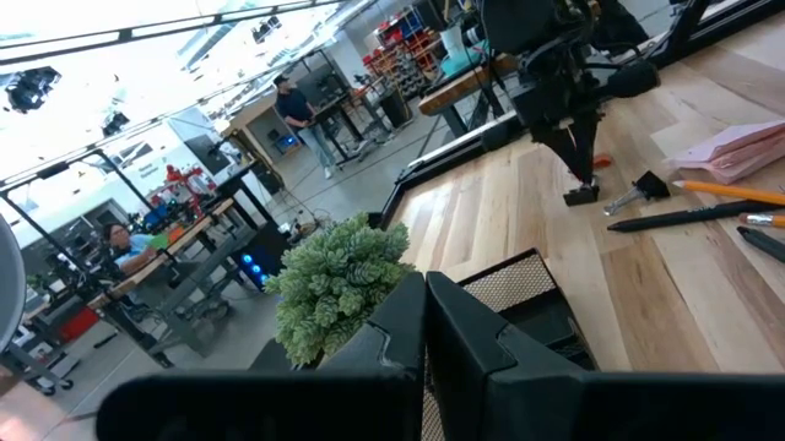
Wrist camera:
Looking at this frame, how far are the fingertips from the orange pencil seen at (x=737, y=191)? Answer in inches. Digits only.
13
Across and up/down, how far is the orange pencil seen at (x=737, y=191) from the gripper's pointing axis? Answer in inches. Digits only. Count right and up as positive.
(10, -1)
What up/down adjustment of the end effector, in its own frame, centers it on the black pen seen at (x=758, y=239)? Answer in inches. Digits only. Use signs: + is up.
-2
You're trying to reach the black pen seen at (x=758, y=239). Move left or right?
right
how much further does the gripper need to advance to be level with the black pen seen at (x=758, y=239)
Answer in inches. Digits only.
6
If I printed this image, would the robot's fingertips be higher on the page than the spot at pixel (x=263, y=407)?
yes
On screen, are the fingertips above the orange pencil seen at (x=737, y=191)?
no
